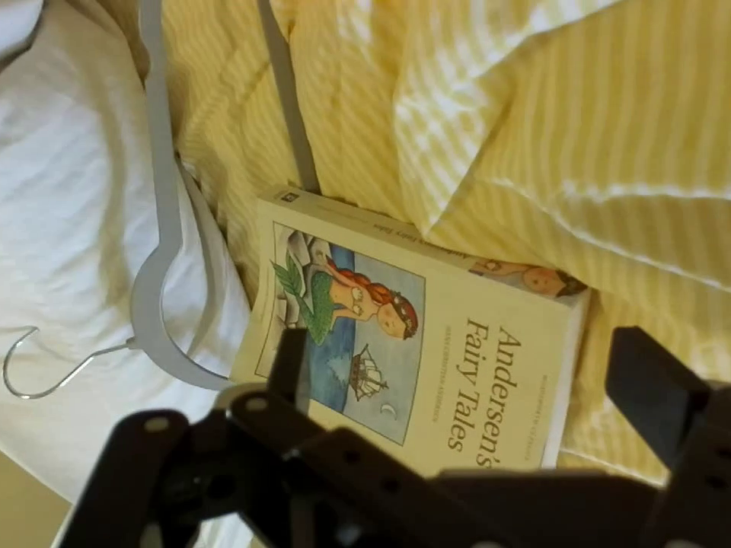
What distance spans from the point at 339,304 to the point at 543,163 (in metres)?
0.154

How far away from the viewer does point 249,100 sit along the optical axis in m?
0.325

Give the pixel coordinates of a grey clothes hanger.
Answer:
[165, 199]

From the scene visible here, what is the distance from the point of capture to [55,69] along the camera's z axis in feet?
0.979

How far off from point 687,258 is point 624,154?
0.040 metres

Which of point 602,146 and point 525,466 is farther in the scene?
point 525,466

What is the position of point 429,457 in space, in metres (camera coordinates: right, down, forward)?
(0.034, 0.099, 0.300)

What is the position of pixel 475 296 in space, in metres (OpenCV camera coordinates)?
(0.050, 0.010, 0.255)

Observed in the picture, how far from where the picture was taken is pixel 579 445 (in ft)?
0.924

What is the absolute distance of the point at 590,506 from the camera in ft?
0.292

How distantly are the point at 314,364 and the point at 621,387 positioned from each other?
0.706 feet

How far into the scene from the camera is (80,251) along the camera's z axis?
1.101ft

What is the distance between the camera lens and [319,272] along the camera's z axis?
322 millimetres

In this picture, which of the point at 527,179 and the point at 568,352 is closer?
the point at 527,179

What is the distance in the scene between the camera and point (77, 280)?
34.4cm

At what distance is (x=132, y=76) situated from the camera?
339mm

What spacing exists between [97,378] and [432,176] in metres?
0.288

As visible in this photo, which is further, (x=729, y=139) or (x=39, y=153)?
(x=39, y=153)
